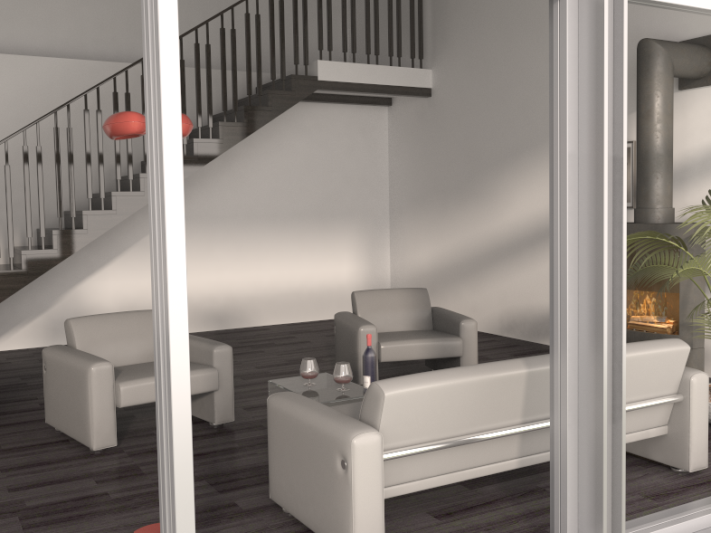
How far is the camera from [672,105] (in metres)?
5.94

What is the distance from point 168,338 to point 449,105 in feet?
24.4

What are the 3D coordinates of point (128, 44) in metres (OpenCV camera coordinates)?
(-2.73, -2.67, 9.66)

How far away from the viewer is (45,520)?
3.67 metres

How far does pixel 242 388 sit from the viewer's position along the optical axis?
628cm

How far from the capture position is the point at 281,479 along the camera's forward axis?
11.9ft

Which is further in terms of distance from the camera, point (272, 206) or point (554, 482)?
point (272, 206)

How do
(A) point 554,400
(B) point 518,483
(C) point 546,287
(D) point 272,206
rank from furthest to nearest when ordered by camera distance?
1. (D) point 272,206
2. (C) point 546,287
3. (B) point 518,483
4. (A) point 554,400

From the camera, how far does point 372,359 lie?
16.0 feet

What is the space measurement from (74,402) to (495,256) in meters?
5.04

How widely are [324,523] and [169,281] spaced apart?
152cm

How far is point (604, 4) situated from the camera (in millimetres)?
2849

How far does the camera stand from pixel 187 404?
223 cm

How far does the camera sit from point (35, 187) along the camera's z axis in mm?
8308

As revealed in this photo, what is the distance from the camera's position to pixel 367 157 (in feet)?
33.5

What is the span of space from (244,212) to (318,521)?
21.2 feet

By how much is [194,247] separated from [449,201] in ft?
9.73

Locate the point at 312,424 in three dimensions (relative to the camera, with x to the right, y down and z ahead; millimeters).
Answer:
(-178, 655, 3324)

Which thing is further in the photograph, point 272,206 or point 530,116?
point 272,206

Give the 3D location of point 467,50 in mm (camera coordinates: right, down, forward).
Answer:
(1232, -2383, 8812)

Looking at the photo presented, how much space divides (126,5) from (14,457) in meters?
6.58

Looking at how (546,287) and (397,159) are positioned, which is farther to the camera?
(397,159)

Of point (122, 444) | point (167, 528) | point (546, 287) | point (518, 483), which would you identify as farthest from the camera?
point (546, 287)
